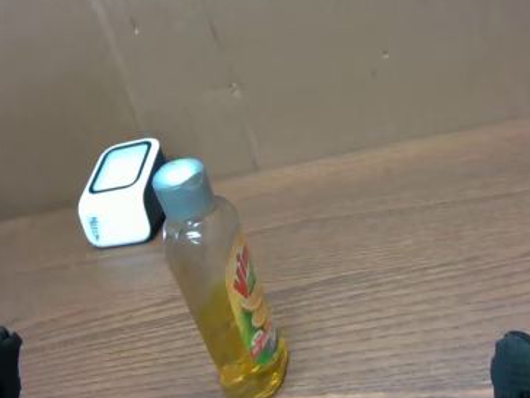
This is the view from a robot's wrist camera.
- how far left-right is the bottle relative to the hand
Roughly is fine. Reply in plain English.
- To be in line with the bottle, the fingertips should slide 4 centimetres to the left.
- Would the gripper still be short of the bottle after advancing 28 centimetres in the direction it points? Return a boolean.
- false
